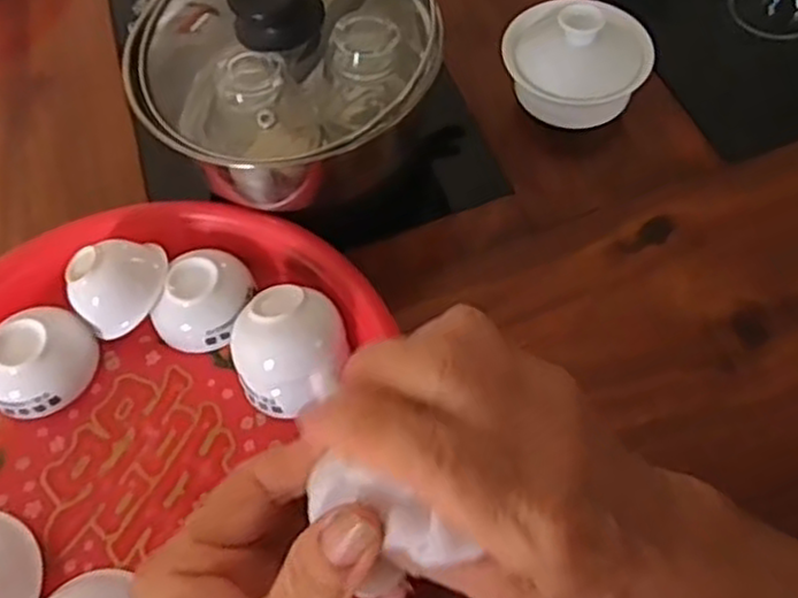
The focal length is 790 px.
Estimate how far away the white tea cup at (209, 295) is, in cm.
40.2
